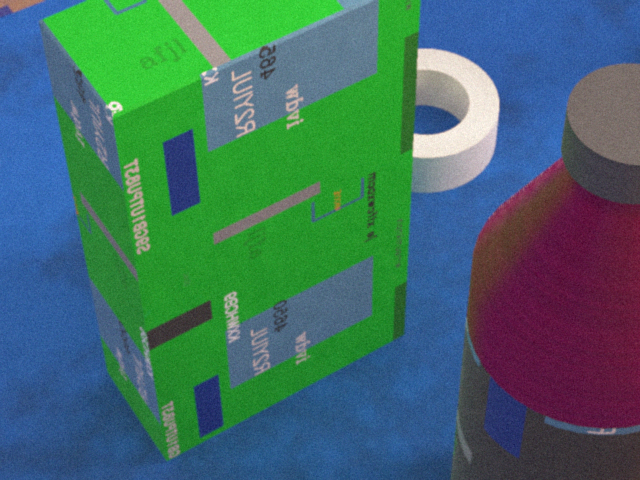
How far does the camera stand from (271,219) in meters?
0.478

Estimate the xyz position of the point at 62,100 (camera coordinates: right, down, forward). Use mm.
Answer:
(-68, -37, 448)

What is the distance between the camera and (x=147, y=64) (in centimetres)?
42.2

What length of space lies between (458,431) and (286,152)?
0.294 feet

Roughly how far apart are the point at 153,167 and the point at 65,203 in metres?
0.178

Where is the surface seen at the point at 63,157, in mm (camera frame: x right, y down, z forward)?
(-93, -30, 618)

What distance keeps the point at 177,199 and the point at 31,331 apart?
0.466 feet

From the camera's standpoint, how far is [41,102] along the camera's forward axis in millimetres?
635

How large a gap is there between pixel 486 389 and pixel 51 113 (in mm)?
262

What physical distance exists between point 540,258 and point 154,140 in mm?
102

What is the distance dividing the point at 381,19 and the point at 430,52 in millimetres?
181

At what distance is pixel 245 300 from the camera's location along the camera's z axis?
1.637ft

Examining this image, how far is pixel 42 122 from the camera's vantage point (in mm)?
628

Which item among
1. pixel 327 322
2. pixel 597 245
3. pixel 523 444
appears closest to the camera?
pixel 597 245

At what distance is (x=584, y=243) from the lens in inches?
15.11

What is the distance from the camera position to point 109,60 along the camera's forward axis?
423 millimetres

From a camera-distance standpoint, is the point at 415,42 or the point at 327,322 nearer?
the point at 415,42

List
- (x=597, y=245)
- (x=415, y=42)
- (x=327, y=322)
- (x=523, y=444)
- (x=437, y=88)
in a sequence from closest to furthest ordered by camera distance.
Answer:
(x=597, y=245) → (x=523, y=444) → (x=415, y=42) → (x=327, y=322) → (x=437, y=88)

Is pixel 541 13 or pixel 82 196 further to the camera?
pixel 541 13

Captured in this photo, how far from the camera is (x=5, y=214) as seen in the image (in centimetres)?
60.2

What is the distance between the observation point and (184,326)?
49.1cm

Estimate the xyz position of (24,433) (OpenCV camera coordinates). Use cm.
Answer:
(-9.5, 6.2, 54.5)

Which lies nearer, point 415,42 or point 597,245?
point 597,245
